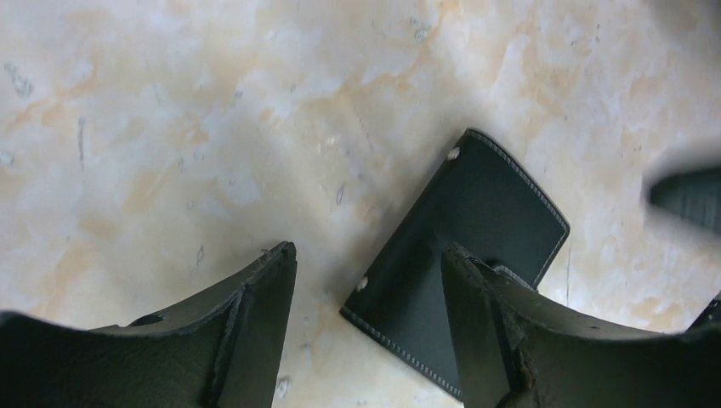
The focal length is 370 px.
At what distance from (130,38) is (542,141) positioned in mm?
199

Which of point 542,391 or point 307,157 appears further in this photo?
point 307,157

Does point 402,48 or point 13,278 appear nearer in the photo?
point 13,278

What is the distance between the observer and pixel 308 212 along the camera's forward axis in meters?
0.157

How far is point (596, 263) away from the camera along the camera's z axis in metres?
0.224

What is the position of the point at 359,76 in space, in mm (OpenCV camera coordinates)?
(-3, -57, 163)

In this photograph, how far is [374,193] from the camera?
16.7 cm

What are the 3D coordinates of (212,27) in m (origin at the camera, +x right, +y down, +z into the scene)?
(-0.059, -0.068, 0.140)

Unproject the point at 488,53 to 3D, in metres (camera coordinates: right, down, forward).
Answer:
(0.063, -0.077, 0.188)

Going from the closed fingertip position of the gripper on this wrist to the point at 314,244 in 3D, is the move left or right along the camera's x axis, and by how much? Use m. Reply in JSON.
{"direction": "left", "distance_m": 0.023}

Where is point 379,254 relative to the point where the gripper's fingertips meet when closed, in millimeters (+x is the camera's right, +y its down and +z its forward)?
(6, 4, 17)

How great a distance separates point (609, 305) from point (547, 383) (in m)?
0.211

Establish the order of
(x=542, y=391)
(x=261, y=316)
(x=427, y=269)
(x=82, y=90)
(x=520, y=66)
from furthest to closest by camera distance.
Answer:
(x=520, y=66) → (x=427, y=269) → (x=82, y=90) → (x=261, y=316) → (x=542, y=391)

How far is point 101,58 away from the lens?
0.418ft

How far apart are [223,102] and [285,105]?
2.4cm

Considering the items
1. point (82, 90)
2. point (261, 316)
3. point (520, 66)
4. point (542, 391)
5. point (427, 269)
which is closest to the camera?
point (542, 391)

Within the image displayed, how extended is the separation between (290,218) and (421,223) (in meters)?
0.058

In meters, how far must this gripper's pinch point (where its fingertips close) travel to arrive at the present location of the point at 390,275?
0.019

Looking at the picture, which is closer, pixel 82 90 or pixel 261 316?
pixel 261 316

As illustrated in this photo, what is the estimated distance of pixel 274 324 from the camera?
11.7 centimetres

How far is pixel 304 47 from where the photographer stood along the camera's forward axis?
0.504 feet

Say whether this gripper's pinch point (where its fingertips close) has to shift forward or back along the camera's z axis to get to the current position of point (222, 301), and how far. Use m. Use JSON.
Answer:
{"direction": "back", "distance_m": 0.062}

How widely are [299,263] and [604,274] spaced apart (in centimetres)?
19.1

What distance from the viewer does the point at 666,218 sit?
0.318 feet

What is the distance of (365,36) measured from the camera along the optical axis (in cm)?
16.3

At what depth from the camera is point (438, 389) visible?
0.185 m

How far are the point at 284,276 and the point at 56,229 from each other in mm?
79
